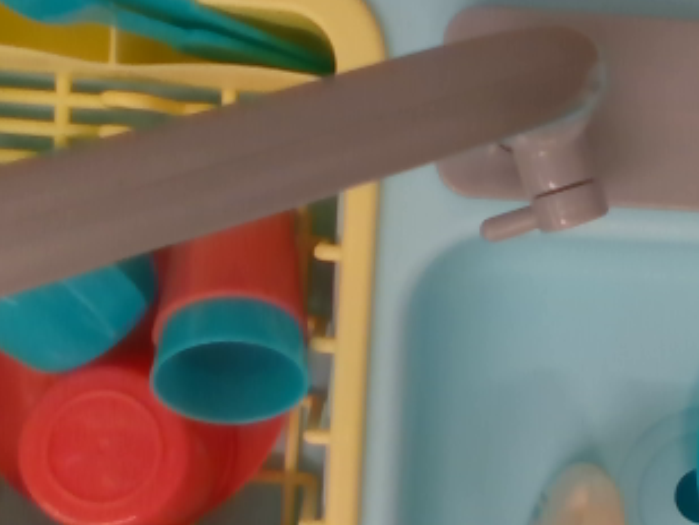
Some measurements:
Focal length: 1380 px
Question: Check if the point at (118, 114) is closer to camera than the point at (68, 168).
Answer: no

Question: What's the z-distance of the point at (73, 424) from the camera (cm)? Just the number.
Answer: 39.1

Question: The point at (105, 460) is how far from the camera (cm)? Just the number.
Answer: 39.0

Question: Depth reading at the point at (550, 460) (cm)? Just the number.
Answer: 44.0

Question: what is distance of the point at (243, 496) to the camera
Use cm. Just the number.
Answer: 43.7

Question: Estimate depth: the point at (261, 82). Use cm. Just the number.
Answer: 39.6

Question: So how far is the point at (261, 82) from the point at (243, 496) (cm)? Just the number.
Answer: 13.1

